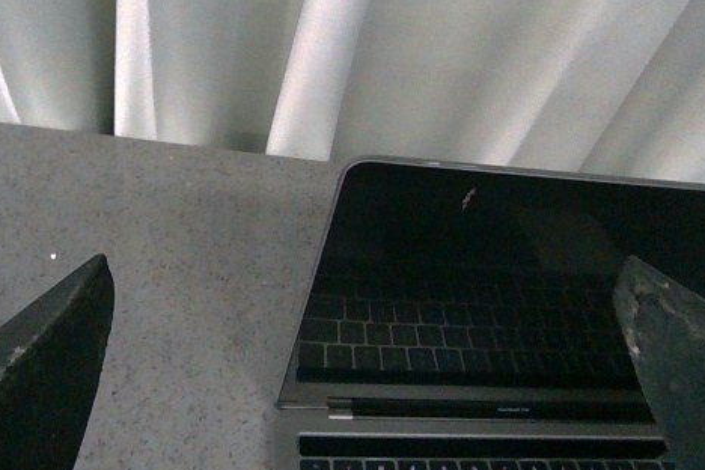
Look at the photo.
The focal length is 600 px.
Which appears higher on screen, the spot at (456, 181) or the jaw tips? the spot at (456, 181)
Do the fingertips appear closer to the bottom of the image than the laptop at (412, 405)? no
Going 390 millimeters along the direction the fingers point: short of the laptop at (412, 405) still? no
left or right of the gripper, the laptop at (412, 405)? right
